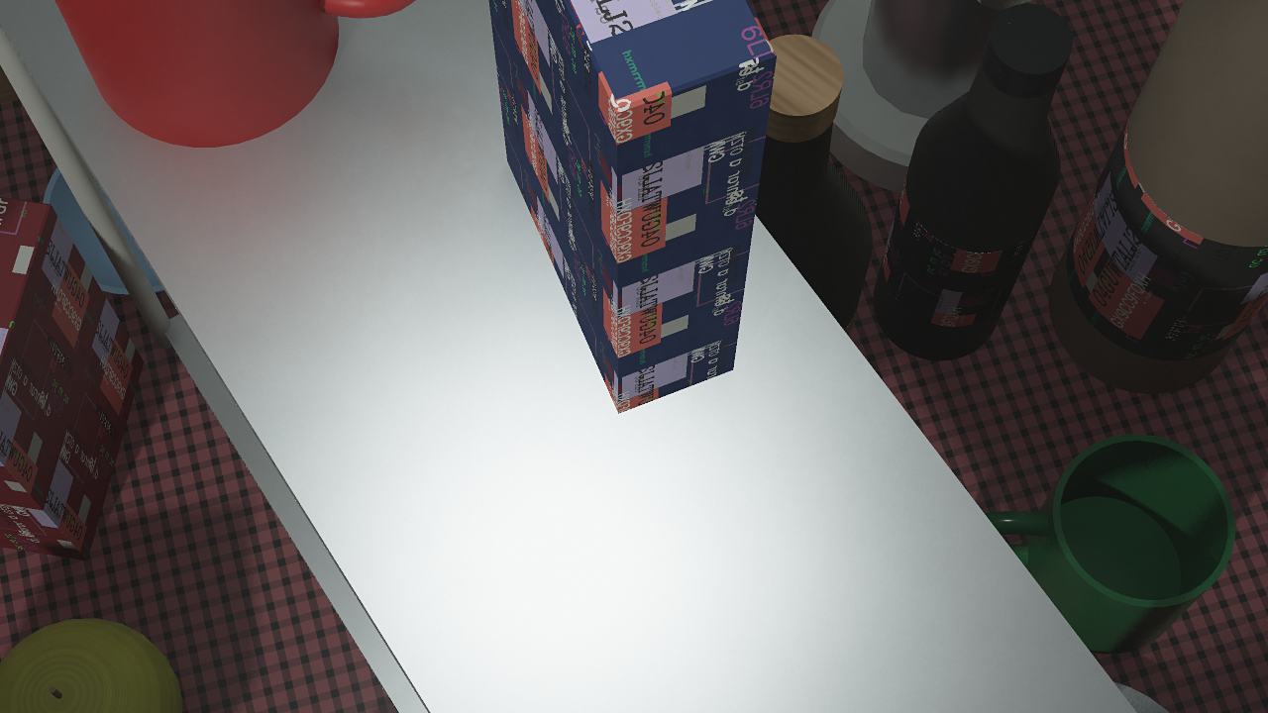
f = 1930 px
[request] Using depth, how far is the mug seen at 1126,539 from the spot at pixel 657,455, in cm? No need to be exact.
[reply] roughly 38 centimetres
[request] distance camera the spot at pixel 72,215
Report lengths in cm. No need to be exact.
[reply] roughly 91 centimetres
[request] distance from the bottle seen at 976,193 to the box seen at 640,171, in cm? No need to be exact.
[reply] roughly 37 centimetres
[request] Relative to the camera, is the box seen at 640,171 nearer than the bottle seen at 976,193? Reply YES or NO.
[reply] YES
